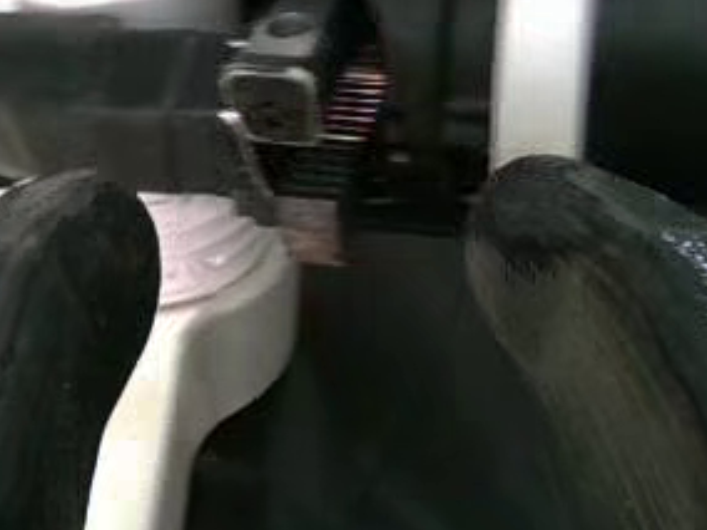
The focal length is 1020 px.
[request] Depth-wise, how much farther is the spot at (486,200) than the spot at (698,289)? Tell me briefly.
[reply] About 3.5 centimeters further away.
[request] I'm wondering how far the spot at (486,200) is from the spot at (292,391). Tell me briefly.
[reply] Looks like 12.0 centimeters.
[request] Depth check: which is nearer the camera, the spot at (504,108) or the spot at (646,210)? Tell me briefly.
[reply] Should be the spot at (646,210).
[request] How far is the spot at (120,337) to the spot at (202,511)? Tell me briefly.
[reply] It comes to 11.7 centimeters.
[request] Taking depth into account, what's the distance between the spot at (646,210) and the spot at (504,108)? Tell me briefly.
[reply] Around 3.6 centimeters, point to point.
